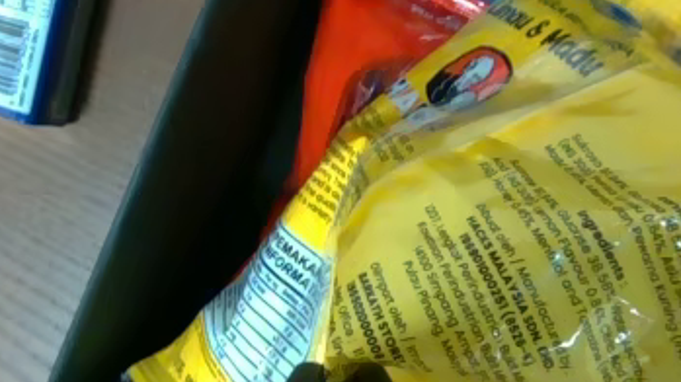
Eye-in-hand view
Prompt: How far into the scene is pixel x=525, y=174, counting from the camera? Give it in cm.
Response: 10.4 cm.

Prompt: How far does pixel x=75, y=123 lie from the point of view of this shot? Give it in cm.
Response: 22.7 cm.

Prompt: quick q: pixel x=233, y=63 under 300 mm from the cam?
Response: Yes.

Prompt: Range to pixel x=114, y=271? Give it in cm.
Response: 14.1 cm.

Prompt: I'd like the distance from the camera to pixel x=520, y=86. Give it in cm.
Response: 11.6 cm.

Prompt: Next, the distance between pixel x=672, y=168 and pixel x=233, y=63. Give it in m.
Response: 0.097 m.

